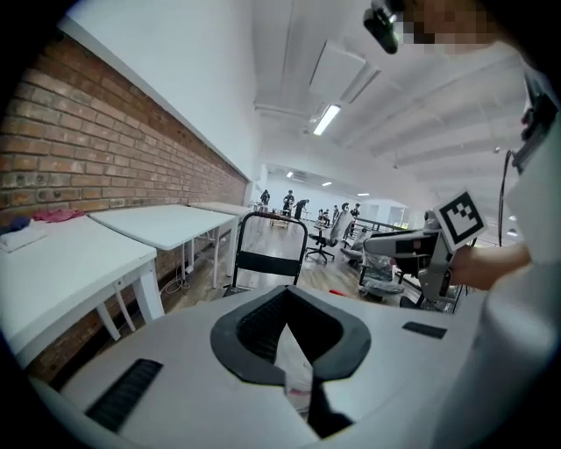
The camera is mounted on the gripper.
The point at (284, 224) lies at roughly 4.845 meters from the camera.
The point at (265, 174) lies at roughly 4.909 meters from the camera.
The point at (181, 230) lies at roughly 0.483 meters from the camera.
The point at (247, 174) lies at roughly 3.076 meters from the camera.
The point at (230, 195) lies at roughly 2.569 meters from the camera.
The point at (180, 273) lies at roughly 1.182 meters from the camera.
